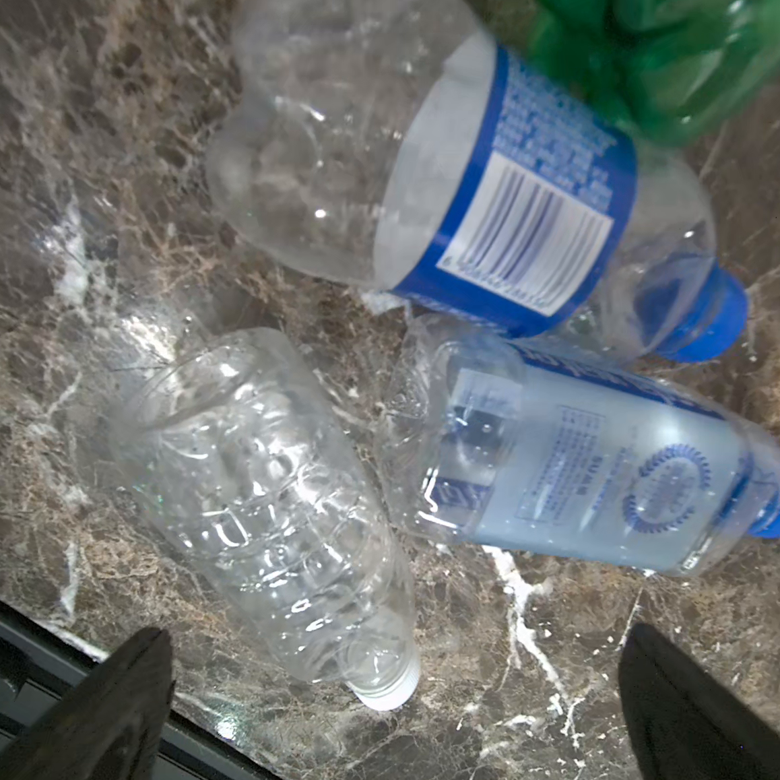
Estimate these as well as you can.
<question>Seen from the camera, would moving rightward make the gripper's sideways miss of the green bottle at (663,55) worse?</question>
<answer>no</answer>
<question>If something were placed exactly halfway between the green bottle at (663,55) and the blue-capped bottle at (407,165), would it appear to the right of the green bottle at (663,55)?</question>
<answer>no</answer>
